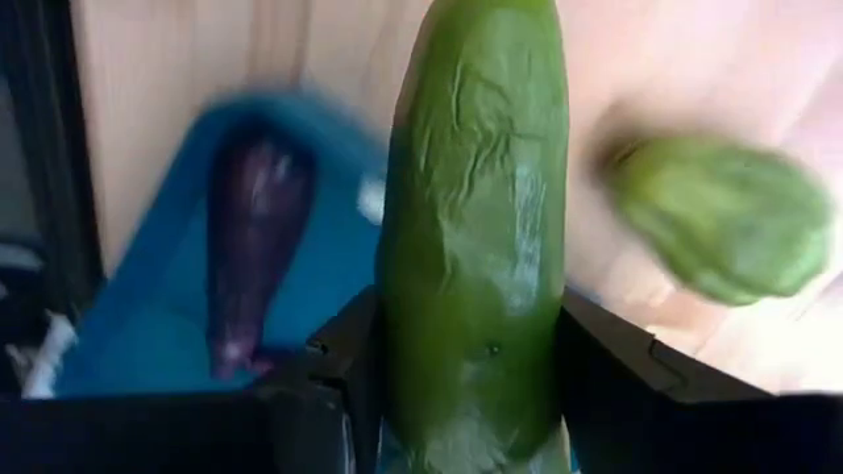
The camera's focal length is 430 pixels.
Input: Viewed from the camera, which direction does the green cucumber move if it trades places with the purple eggplant: right or left?
Output: left
Input: Was the camera aimed too far right to have the purple eggplant centred?
Output: yes
Input: Does the green cucumber fail to be farther from the lens than the purple eggplant?
Output: yes
